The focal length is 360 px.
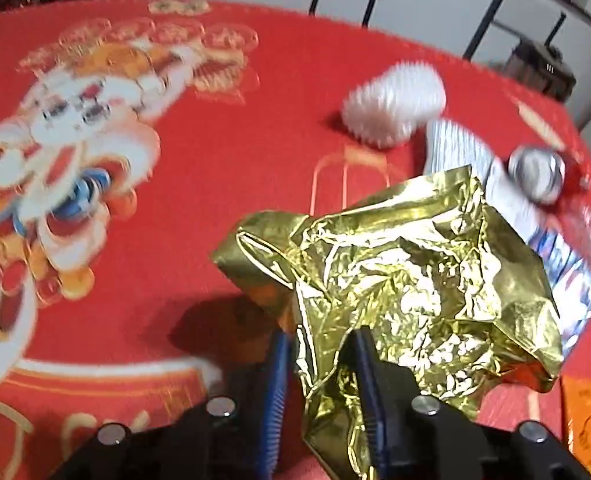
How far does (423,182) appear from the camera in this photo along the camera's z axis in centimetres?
15.0

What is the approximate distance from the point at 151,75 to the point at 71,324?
267mm

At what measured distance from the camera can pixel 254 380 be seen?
0.087 meters

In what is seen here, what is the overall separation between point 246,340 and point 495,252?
0.143m

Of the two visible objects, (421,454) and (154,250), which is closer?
(421,454)

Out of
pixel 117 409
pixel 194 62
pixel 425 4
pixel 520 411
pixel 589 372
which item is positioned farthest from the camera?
pixel 425 4

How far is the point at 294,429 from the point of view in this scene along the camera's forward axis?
0.178 m

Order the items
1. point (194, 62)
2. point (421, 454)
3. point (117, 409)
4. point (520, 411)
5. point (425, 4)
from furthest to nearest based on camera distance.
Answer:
point (425, 4) > point (194, 62) > point (520, 411) > point (117, 409) > point (421, 454)

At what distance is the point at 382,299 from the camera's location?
12.6 centimetres

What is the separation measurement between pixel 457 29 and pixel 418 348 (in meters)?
1.495

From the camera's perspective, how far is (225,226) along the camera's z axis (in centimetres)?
24.5

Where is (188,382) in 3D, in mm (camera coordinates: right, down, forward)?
(-61, 79, 183)

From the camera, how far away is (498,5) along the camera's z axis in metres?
1.026

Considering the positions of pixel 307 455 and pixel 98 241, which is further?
pixel 98 241

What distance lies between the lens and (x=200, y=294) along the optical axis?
8.45 inches

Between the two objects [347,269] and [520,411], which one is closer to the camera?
[347,269]

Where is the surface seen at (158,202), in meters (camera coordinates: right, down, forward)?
(-0.100, -0.028, 0.246)

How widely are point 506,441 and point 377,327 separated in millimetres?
64

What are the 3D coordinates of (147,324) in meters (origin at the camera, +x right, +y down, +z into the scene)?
(-0.089, 0.050, 0.197)

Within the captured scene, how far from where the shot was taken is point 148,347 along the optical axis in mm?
190

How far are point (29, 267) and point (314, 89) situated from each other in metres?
0.313

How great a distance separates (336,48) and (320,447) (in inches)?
17.93

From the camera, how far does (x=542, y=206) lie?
0.305m
